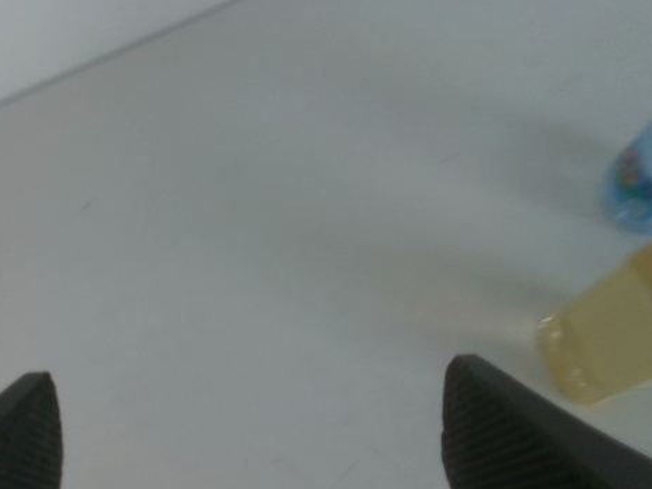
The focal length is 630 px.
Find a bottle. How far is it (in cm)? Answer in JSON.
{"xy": [609, 340], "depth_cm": 36.6}
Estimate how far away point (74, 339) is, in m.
0.439
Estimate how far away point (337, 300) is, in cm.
43.4
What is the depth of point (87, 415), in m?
0.417
